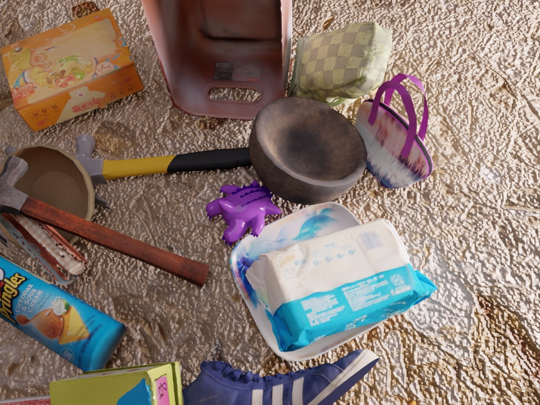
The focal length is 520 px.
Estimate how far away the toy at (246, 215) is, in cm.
71.5
